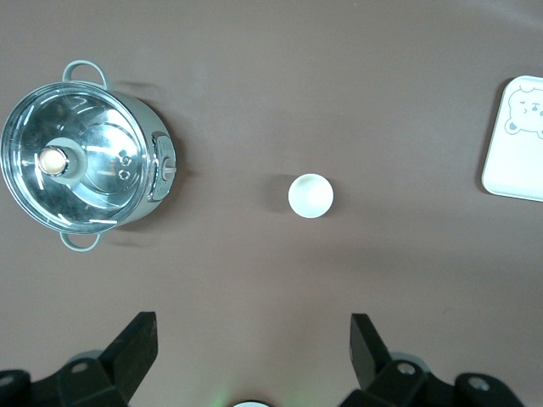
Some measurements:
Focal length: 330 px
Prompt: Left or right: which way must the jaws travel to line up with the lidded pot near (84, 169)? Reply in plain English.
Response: With the gripper as reference, the lidded pot near (84, 169) sits to the left.

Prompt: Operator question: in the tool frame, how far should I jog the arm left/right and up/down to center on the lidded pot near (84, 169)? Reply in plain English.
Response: The alignment correction needed for the lidded pot near (84, 169) in gripper coordinates is 10.9 in left and 3.6 in up.

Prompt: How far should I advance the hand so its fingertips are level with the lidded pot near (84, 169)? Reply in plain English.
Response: The along-axis distance from the fingertips to the lidded pot near (84, 169) works out to 13.3 in.

